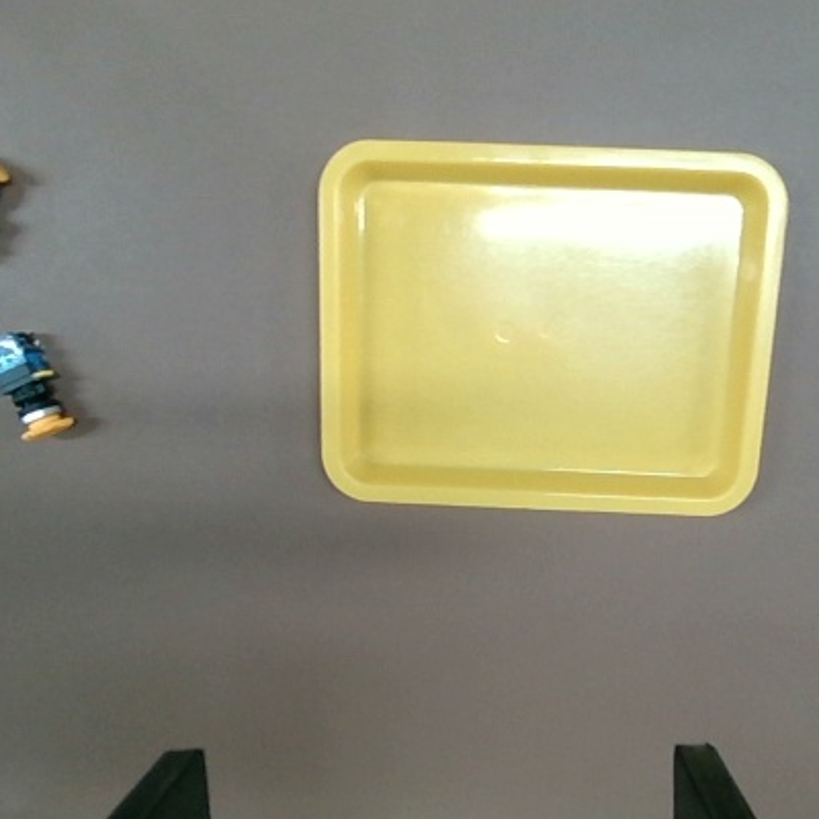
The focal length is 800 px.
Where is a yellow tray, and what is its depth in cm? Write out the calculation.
Position in the image: (551, 316)
Endpoints: (323, 319), (771, 336)
Size in pixels = sqrt((771 - 323)^2 + (336 - 319)^2) = 448 px
Actual size ≈ 32.8 cm
Depth = focal length * actual size / size in pixels = 800 * 32.8 / 448 = 58.6 cm
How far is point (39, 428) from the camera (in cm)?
60.9
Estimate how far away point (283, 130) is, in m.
0.582
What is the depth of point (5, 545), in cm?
66.5
